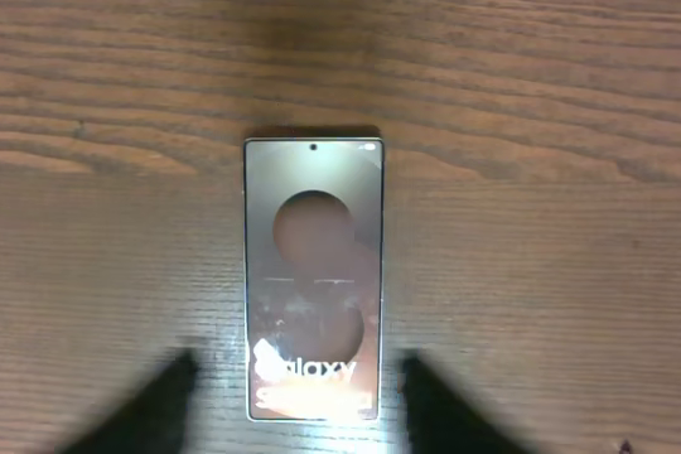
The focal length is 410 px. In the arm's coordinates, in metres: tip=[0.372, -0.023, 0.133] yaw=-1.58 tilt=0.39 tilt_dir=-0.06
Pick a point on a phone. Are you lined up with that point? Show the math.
Phone: at (313, 240)
Going straight down, the gripper lands at: (291, 271)
Error right in the image ≈ 0.012 m
Error up in the image ≈ 0.017 m
Image right, in the arm's axes = (cos(yaw), sin(yaw)) = (cos(-1.58), sin(-1.58)) = (-0.009, -1.000)
Image up, in the arm's axes = (-sin(yaw), cos(yaw)) = (1.000, -0.009)
Move = error right · image right + error up · image up = 0.012 · (-0.009, -1.000) + 0.017 · (1.000, -0.009) = (0.017, -0.012) m
New position = tip + move = (0.372, -0.023) + (0.017, -0.012) = (0.389, -0.035) m
Length of the move = √(0.017² + (-0.012)²) = 0.021 m
Lined up (within 0.02 m)? 0.021 ≥ 0.02, so no
